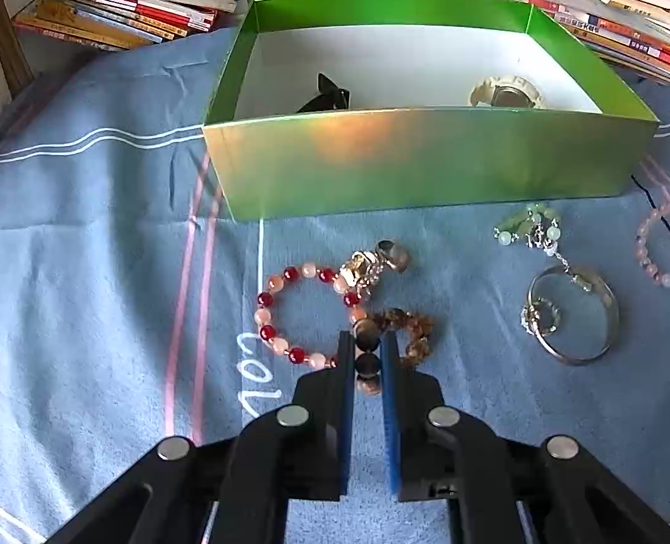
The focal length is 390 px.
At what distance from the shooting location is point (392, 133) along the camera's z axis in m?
0.179

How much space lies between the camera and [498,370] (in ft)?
0.568

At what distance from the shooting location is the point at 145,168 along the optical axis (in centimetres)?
26.6

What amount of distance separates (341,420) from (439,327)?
0.392ft

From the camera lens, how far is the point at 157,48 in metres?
0.379

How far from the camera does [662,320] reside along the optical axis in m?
0.173

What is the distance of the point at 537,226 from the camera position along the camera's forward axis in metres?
0.213

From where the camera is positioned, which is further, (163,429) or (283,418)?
(163,429)

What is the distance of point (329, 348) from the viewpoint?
18.6cm

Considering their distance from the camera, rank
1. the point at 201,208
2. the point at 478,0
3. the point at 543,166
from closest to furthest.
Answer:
the point at 543,166, the point at 201,208, the point at 478,0

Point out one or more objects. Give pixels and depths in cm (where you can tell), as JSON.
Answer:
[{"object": "red-and-peach bead bracelet", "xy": [302, 317]}, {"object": "glossy green box", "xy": [427, 160], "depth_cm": 19.6}, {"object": "silver bangle", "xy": [575, 317]}, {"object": "striped blue tablecloth", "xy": [83, 254], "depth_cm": 22.4}, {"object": "brown wooden bead bracelet", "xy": [402, 332]}]

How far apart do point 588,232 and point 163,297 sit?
0.268m

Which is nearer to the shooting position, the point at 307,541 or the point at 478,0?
the point at 307,541

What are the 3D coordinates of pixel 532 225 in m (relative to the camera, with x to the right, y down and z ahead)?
(0.120, -0.027, 0.212)

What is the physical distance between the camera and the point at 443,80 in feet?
1.017

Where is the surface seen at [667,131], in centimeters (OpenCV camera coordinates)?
(34.5, -14.1, 26.9)

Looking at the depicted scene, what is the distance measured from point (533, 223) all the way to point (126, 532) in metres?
0.240

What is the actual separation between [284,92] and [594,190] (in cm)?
26.1
